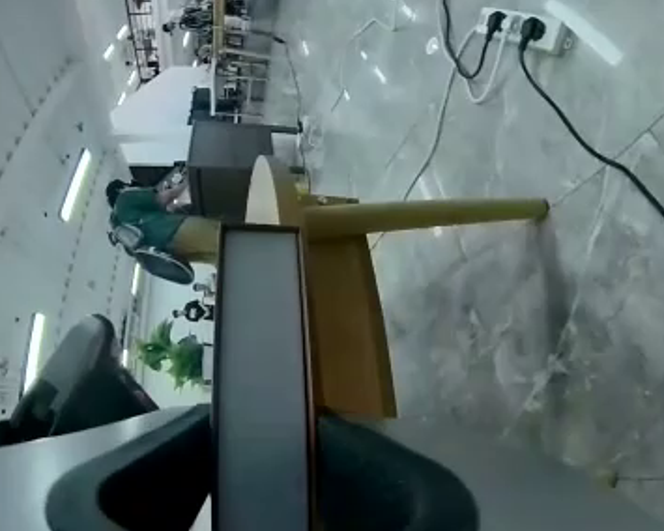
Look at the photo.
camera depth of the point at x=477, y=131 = 54 cm.
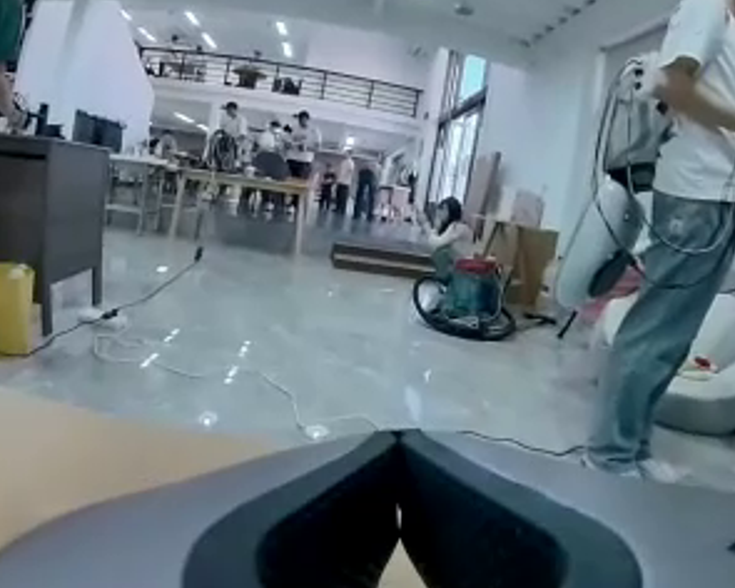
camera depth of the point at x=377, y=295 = 275 cm.
